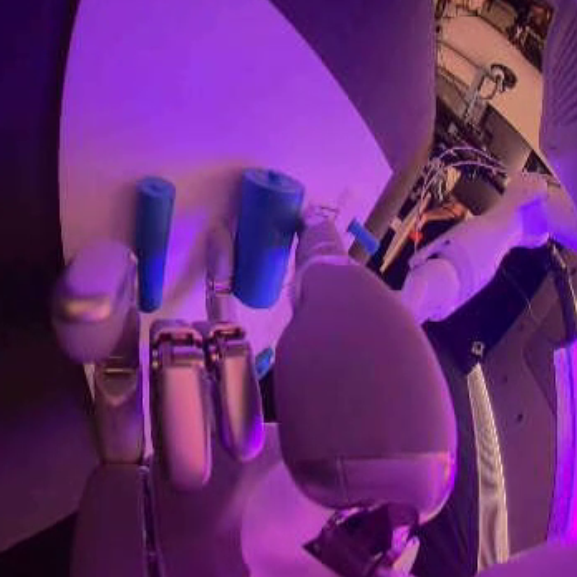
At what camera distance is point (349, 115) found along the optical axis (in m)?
0.147

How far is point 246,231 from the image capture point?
10.9 cm

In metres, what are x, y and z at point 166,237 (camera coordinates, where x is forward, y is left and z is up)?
(0.076, 0.046, 0.016)

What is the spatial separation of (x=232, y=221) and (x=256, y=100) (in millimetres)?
53

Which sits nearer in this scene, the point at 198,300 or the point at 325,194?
the point at 198,300

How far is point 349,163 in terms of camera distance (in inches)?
7.51

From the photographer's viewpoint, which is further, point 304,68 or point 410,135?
point 410,135

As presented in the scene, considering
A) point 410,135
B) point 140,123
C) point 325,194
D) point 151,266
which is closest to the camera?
point 140,123

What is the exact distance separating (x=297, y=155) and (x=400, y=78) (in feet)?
0.511

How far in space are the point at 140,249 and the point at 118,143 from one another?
0.034 metres

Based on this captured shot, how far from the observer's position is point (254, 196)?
0.099m

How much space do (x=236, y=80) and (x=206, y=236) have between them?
0.063 metres

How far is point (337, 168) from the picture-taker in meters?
0.179

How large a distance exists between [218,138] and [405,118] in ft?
0.917

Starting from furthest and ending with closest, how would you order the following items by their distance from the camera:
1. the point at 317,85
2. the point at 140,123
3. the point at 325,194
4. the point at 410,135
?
the point at 410,135 > the point at 325,194 > the point at 317,85 > the point at 140,123

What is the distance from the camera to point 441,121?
1.603 feet

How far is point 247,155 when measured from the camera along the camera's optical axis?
10.1 centimetres

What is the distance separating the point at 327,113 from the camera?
0.419ft

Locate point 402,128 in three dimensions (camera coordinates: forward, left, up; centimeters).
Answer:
(25.5, -15.7, 17.2)

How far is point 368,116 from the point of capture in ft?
0.560

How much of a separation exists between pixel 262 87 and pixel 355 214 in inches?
9.01

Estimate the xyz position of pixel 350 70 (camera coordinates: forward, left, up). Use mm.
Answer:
(118, -43, 113)

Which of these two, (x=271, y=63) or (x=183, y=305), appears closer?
(x=271, y=63)
